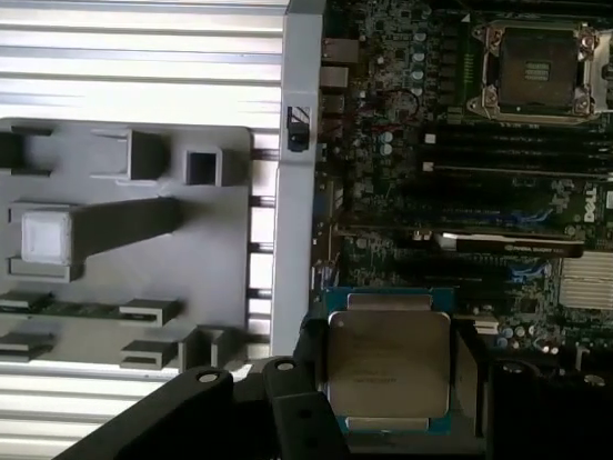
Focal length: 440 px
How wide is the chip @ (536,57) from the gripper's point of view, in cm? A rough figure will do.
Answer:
6cm
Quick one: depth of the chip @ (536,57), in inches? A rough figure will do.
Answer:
13in
